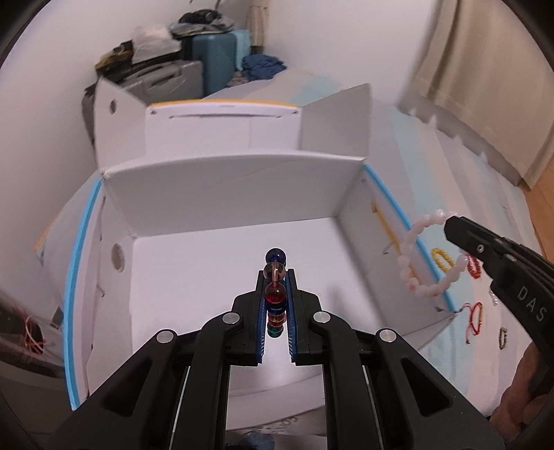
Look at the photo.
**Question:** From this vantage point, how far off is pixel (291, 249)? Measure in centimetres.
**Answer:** The distance from the camera to pixel (291, 249) is 30.6 cm.

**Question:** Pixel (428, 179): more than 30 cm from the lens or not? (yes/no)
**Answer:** Yes

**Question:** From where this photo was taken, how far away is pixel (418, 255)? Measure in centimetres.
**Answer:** Pixel (418, 255) appears at a camera distance of 19.8 cm.

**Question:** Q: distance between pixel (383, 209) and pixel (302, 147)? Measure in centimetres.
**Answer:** The straight-line distance between pixel (383, 209) and pixel (302, 147) is 28.3 cm.

